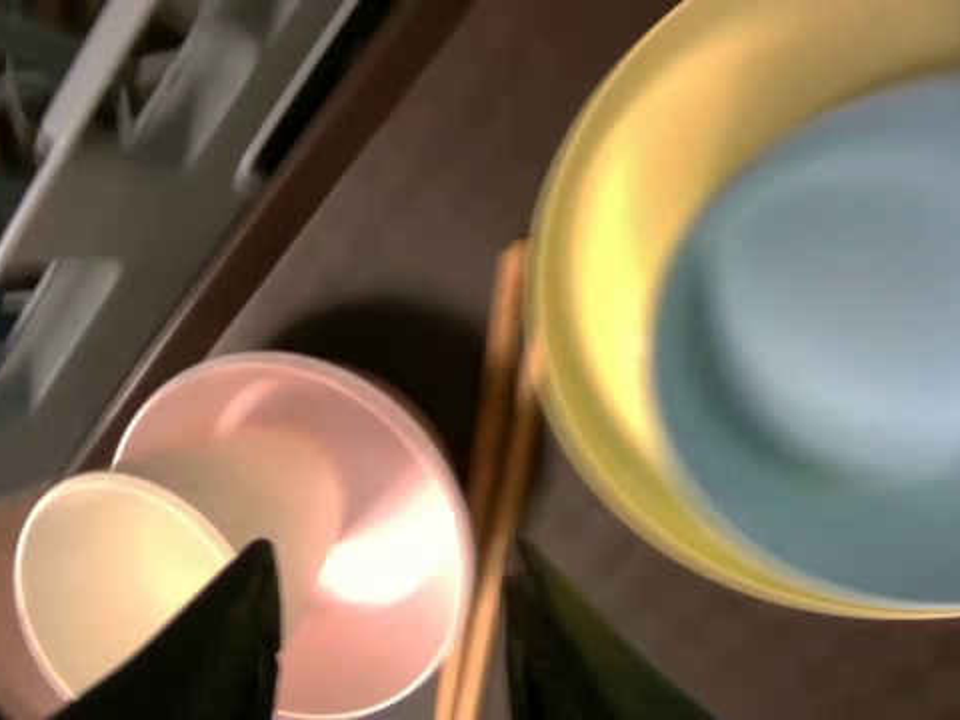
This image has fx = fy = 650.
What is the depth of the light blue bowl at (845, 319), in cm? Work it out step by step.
Actual size ≈ 13.9 cm
Opposite edges: (843, 109), (843, 591)
Size in the image = 591 − 109 = 482 px
Distance from the camera = focal length × actual size ÷ size in the image = 650 × 13.9 ÷ 482 = 18.7 cm
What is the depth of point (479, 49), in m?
0.202
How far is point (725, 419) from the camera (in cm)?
20.1
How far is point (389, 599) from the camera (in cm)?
21.2
